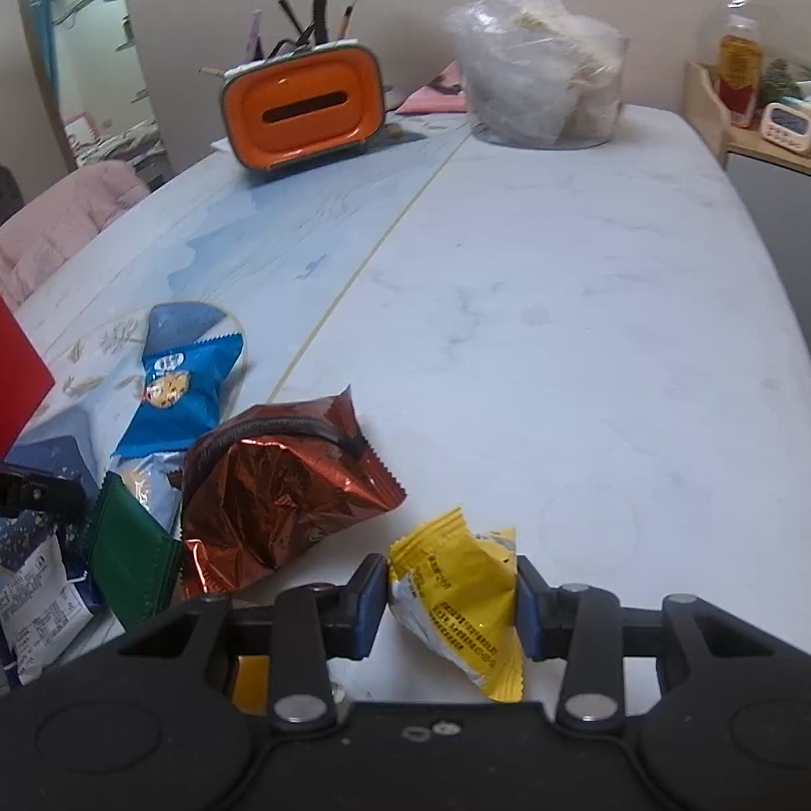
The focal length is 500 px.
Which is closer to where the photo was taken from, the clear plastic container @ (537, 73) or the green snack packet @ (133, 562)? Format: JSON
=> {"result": "green snack packet"}
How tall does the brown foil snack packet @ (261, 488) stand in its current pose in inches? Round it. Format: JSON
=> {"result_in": 2}
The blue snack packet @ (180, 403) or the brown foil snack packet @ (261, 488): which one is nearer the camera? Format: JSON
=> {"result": "brown foil snack packet"}
